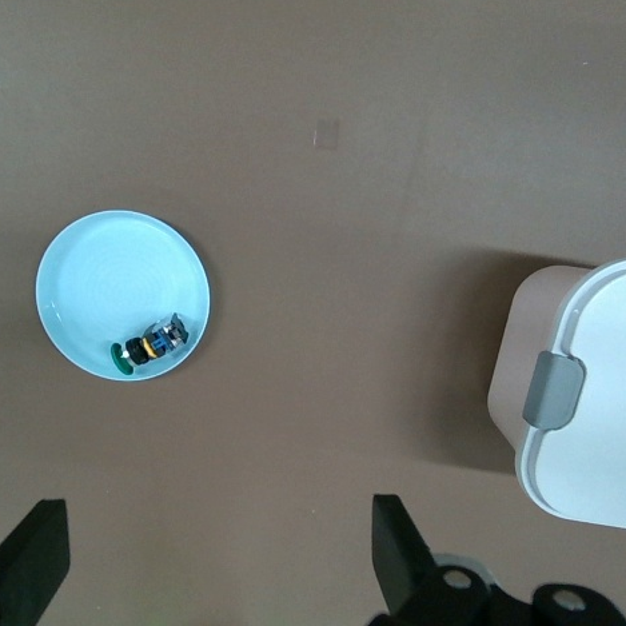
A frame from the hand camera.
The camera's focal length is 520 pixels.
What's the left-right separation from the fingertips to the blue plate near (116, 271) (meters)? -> 0.14 m left.
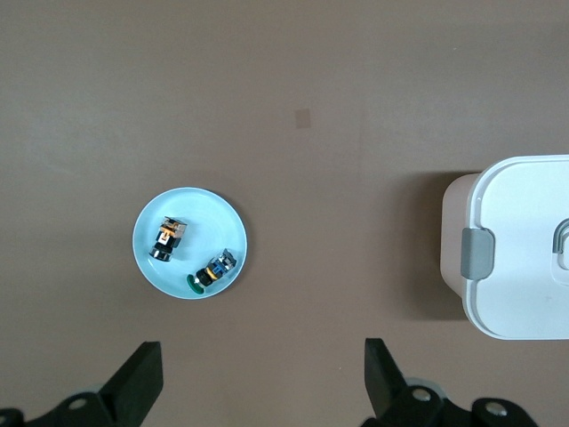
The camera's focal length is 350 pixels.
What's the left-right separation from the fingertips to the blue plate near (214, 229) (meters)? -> 0.11 m left.
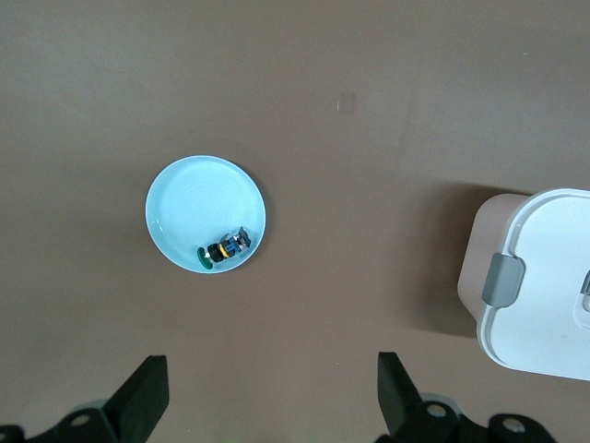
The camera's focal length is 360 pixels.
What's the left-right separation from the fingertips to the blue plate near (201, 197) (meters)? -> 0.14 m left.
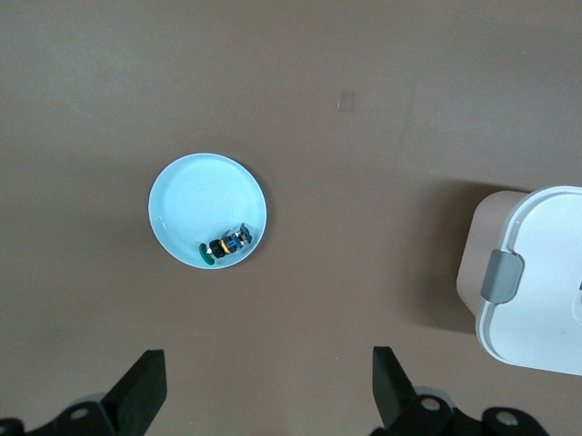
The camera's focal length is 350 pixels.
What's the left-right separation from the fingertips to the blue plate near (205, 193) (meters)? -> 0.13 m left.
